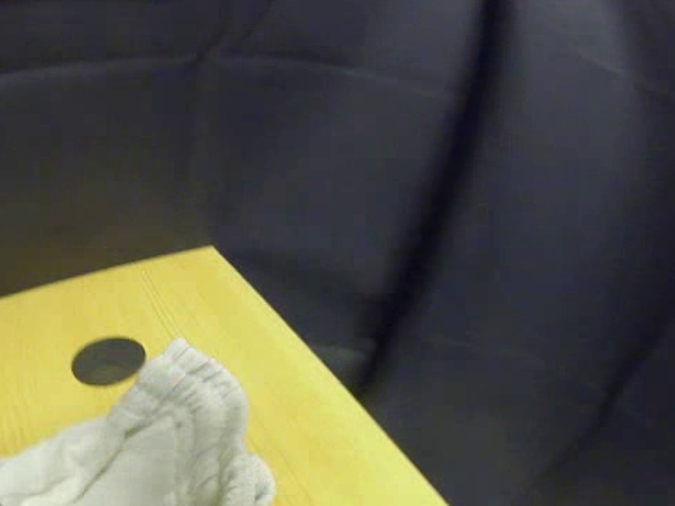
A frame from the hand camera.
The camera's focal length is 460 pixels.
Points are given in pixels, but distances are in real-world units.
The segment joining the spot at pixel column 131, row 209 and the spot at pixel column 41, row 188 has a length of 9 centimeters.
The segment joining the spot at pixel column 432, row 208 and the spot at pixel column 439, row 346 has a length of 18 centimeters.
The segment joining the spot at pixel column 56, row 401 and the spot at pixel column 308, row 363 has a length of 19 centimeters.
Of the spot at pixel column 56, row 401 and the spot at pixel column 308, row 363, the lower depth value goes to the spot at pixel column 56, row 401.
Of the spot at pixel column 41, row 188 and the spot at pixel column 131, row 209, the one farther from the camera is the spot at pixel column 131, row 209.
